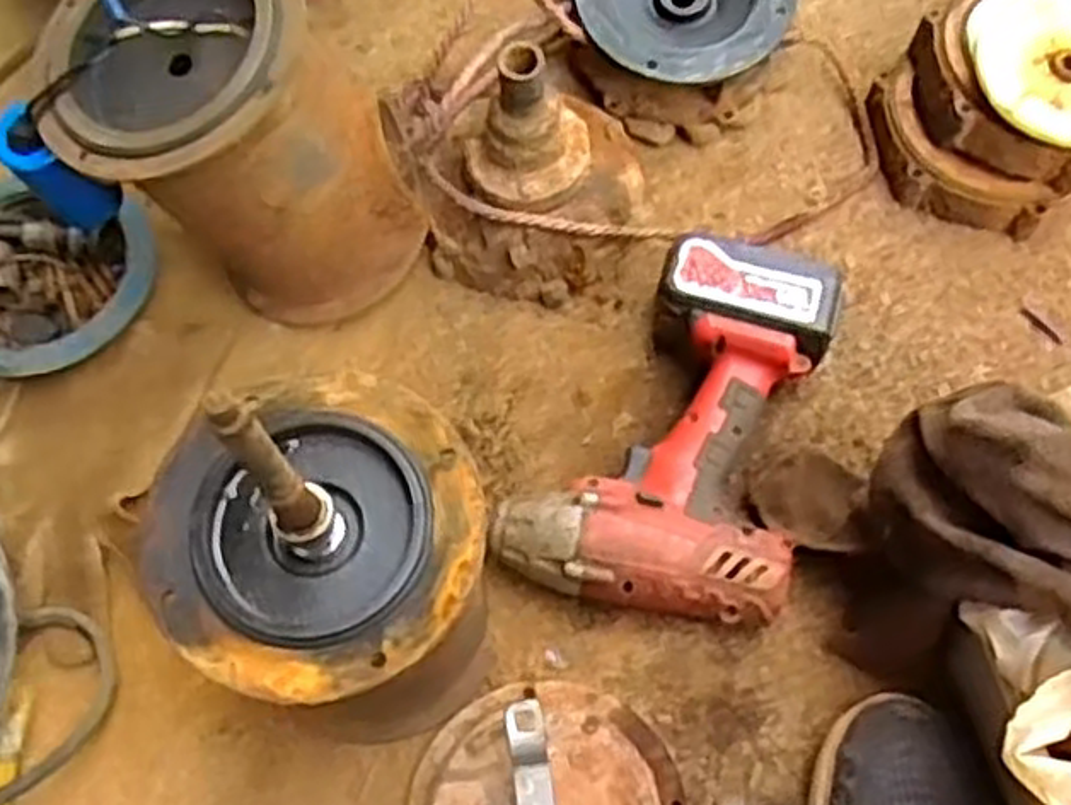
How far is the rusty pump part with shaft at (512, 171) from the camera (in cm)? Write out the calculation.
Opposite edges: (504, 45), (610, 279)
True size parallel to the image plane ~ 16.3 cm
Apparent size = sqrt((610 - 504)**2 + (279 - 45)**2) = 257 px
Focal length ~ 1110 px
Distance = focal length * true size / apparent size = 1110 * 16.3 / 257 = 70.4 cm
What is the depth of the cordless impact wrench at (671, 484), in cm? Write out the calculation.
Opposite edges: (696, 235), (629, 608)
True size parallel to the image plane ~ 22.7 cm
Apparent size = sqrt((696 - 629)**2 + (608 - 235)**2) = 379 px
Distance = focal length * true size / apparent size = 1110 * 22.7 / 379 = 66.5 cm
